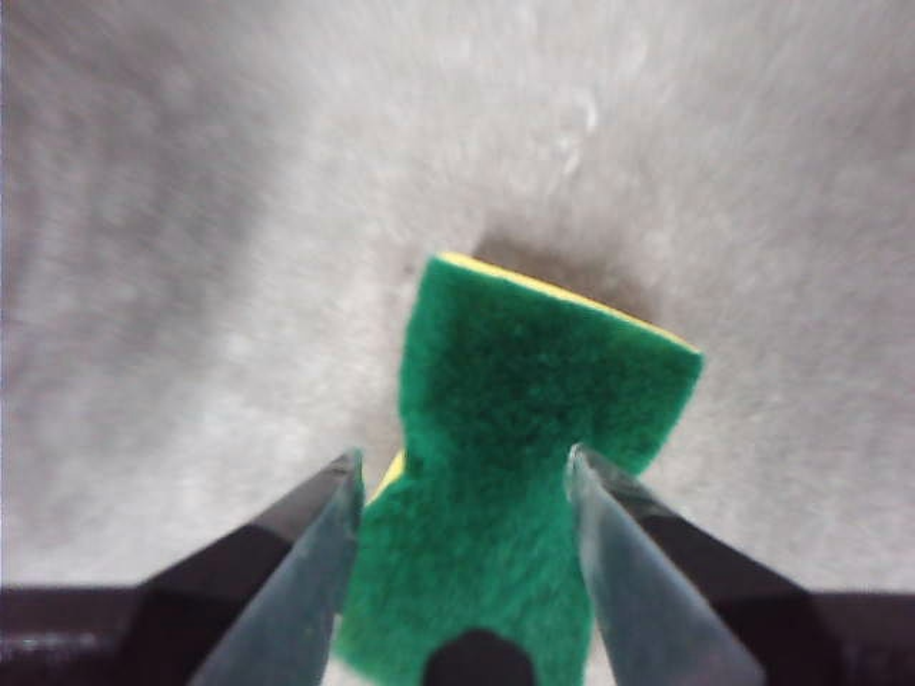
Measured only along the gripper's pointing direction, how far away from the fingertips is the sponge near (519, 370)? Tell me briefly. Looks like 2 centimeters.
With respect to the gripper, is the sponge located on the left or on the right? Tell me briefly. My answer: right.
